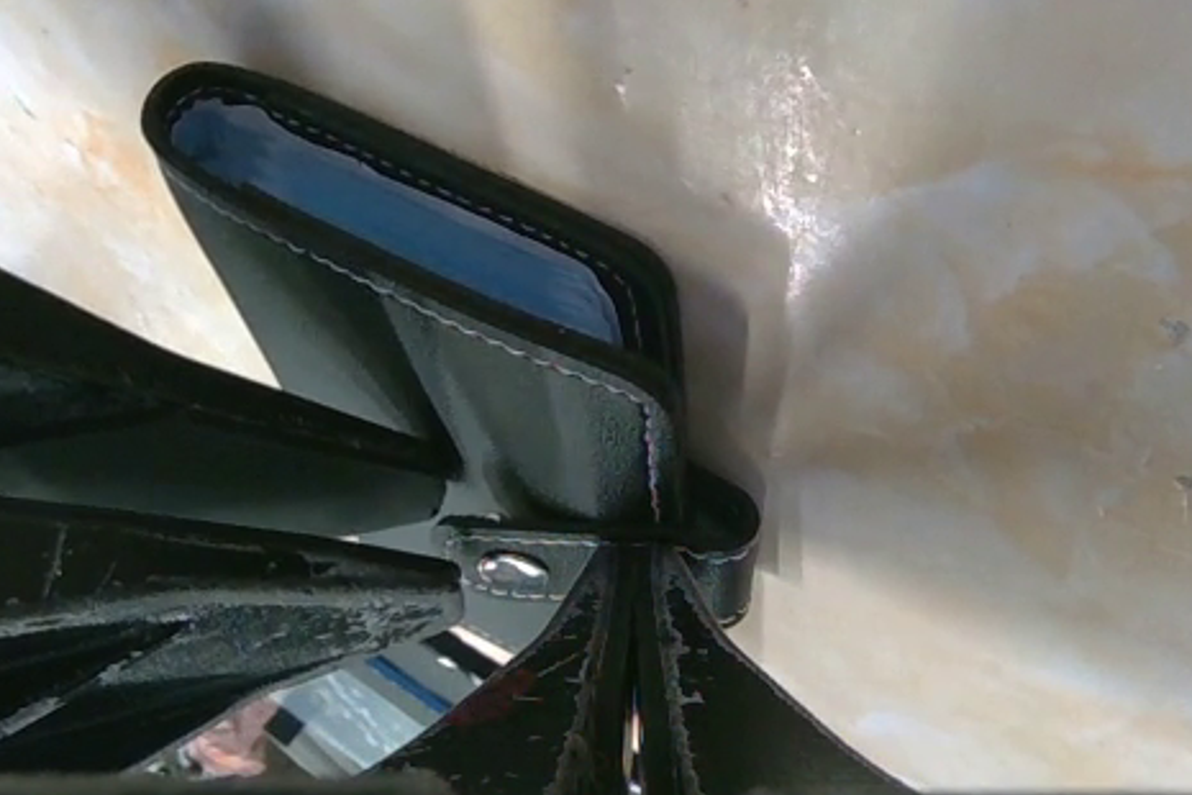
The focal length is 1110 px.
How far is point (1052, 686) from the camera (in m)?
0.137
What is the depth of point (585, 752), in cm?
8.0
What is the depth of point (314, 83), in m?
0.133
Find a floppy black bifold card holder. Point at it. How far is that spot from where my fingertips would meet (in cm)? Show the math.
Where the fingertips would meet: at (637, 563), depth ≈ 14.9 cm
Floppy black bifold card holder: at (452, 306), depth ≈ 12.3 cm
Ahead = object depth - fingertip depth = 12.3 - 14.9 = -2.6 cm
Right of the fingertips ≈ -2.0 cm
Down from the fingertips ≈ -3.2 cm
Total distance = sqrt(ahead^2 + right^2 + down^2) = sqrt((-2.6)^2 + (-2.0)^2 + (-3.2)^2) = 4.6 cm
